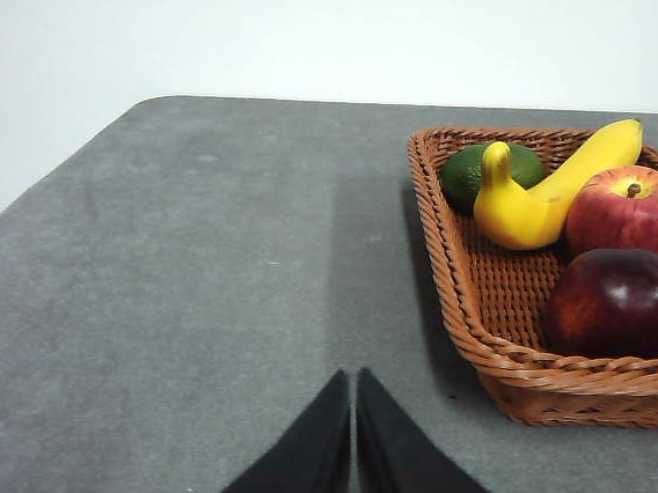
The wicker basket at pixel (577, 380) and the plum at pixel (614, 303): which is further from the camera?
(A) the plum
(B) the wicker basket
(A)
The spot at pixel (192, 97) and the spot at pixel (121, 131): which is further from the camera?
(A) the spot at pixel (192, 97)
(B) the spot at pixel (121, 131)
(A)
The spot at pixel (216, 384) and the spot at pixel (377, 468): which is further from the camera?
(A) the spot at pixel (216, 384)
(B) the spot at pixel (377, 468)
(A)
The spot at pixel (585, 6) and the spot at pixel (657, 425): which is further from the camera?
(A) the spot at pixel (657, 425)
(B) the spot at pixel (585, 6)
(B)
